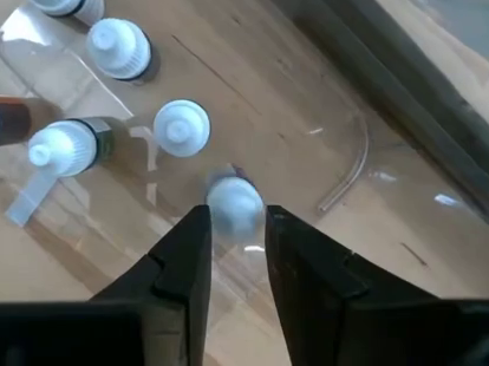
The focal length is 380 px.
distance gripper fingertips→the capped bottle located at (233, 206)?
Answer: 0.4 in
